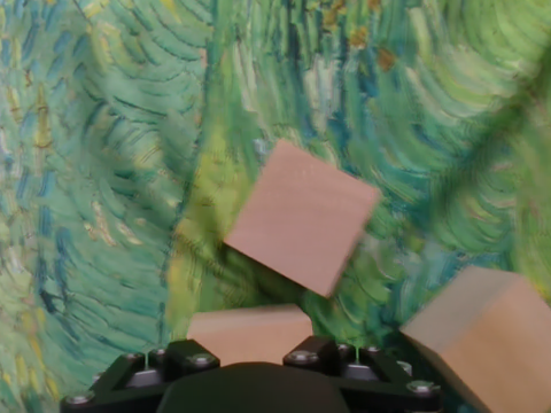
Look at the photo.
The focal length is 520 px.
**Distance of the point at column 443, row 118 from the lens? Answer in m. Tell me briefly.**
About 0.322m from the camera.

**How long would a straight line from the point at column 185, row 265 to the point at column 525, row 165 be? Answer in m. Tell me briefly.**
Roughly 0.217m.

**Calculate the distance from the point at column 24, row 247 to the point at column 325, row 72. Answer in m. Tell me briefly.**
Looks like 0.205m.

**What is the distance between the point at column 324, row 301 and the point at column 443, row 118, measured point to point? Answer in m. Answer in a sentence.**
It's about 0.133m.

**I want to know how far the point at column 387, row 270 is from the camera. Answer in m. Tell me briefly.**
Around 0.316m.

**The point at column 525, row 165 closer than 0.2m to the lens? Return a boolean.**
False

